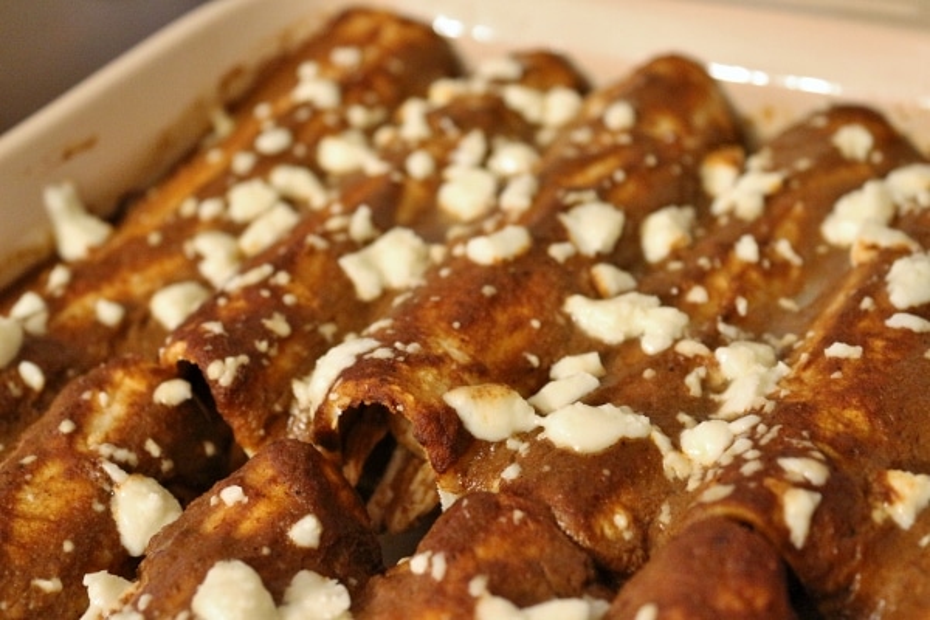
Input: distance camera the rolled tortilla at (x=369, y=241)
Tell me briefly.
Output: 35.8 cm or so.
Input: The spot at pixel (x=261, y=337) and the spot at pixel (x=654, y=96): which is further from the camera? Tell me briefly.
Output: The spot at pixel (x=654, y=96) is further.
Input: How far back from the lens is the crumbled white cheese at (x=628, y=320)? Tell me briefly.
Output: Looks like 32.6 cm.
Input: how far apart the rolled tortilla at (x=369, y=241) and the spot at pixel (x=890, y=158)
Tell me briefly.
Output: Straight line: 12.2 cm.
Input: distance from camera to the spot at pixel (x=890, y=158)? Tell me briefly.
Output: Close to 36.8 cm.
